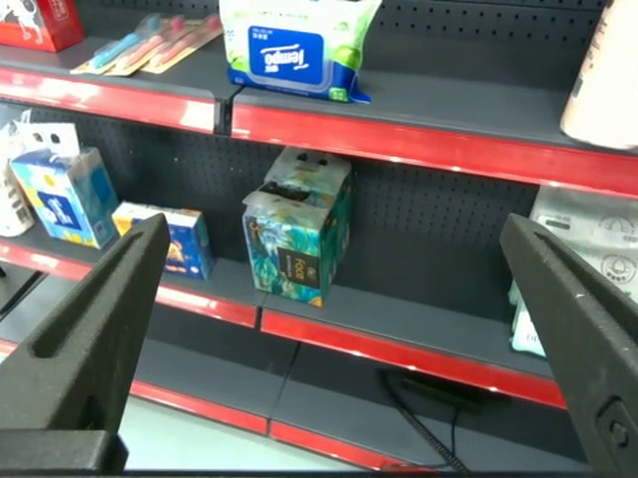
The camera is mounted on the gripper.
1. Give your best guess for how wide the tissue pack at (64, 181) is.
About 14.2 cm
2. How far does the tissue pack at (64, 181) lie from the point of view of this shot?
About 74.0 cm
